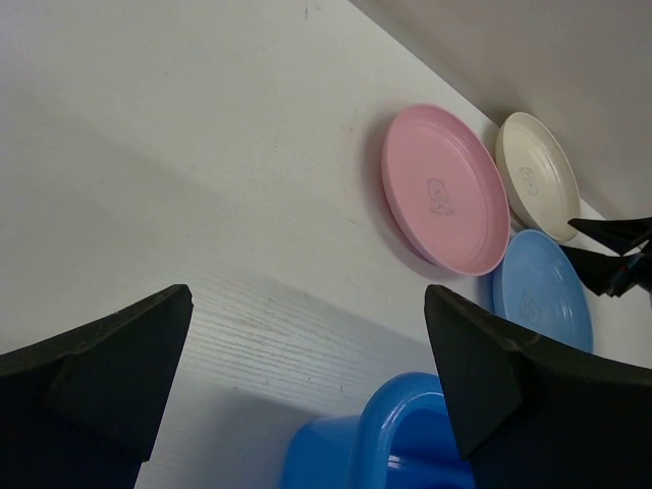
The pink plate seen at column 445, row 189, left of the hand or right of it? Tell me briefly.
Right, that's it.

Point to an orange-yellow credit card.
This image doesn't seem to have an orange-yellow credit card in it.

